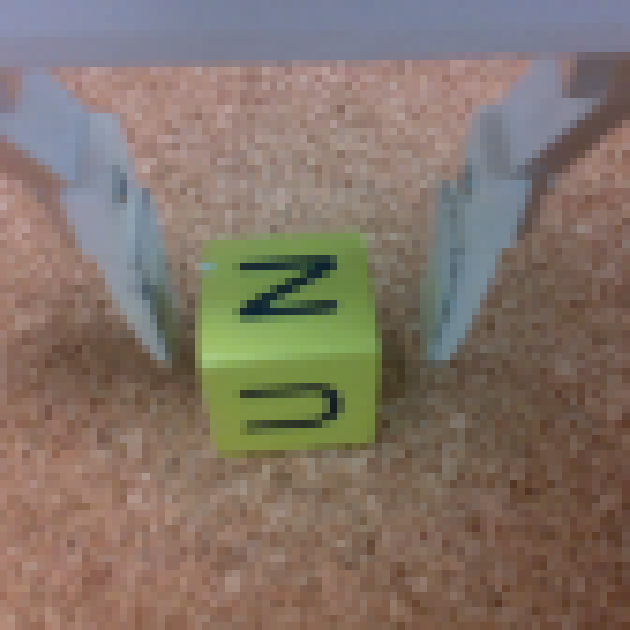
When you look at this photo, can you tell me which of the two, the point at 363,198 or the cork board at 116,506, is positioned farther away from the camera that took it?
The farther one is the point at 363,198.

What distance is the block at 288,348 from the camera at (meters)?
I'd estimate 0.152 m.

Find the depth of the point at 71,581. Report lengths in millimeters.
Looks like 157 mm.

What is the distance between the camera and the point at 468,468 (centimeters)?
It's 17.2 cm away.

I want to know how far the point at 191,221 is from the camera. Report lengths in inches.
I'd estimate 8.8 in.

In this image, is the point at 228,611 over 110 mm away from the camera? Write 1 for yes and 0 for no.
1

